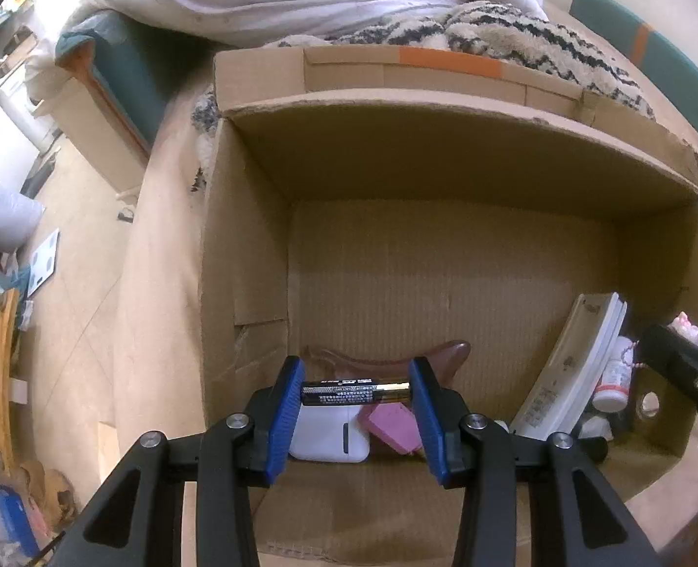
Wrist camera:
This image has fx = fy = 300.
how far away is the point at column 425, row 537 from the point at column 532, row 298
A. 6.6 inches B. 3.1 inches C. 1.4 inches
A.

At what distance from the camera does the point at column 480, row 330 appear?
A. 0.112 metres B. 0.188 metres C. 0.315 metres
B.

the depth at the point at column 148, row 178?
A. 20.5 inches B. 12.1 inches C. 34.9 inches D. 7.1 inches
B.

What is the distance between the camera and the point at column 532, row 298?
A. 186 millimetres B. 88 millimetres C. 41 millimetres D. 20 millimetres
A.

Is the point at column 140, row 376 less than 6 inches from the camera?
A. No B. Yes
A.

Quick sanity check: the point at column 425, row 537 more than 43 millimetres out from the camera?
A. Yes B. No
A.

